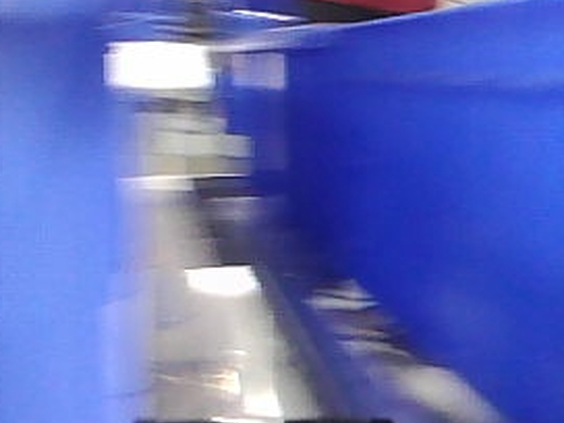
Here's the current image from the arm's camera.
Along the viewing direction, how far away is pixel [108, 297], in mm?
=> 232 millimeters.
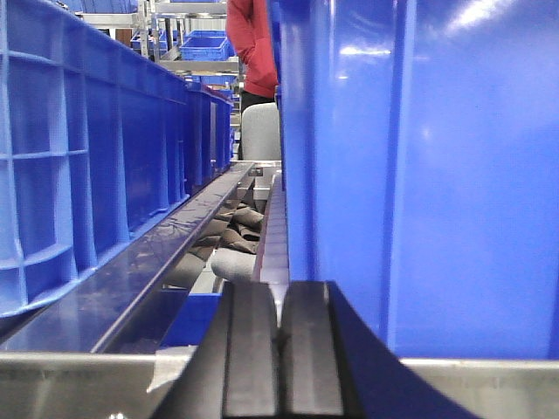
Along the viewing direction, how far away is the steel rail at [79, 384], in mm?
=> 193 millimeters.
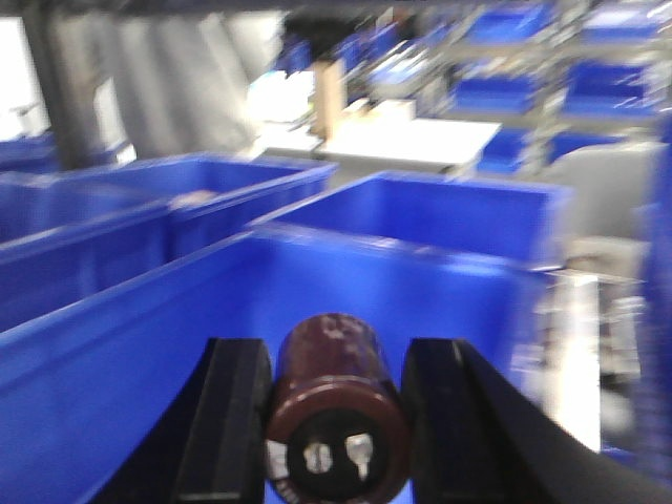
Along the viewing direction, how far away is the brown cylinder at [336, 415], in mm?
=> 105 millimeters.
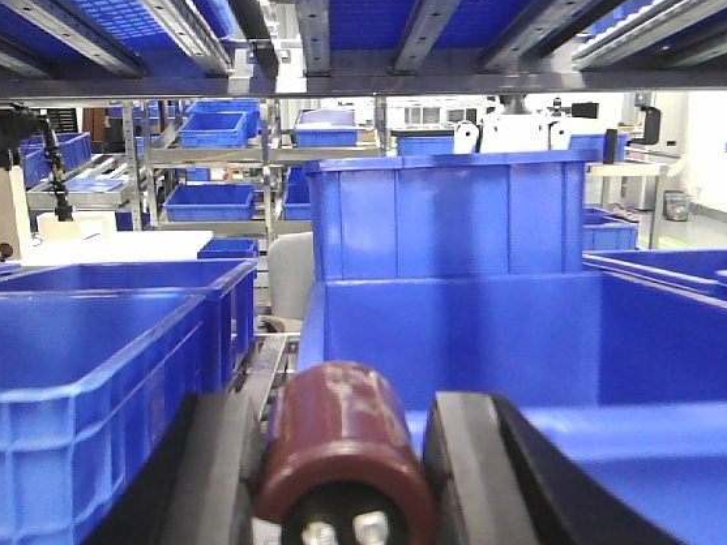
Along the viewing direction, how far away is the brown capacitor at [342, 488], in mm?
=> 97 millimeters.
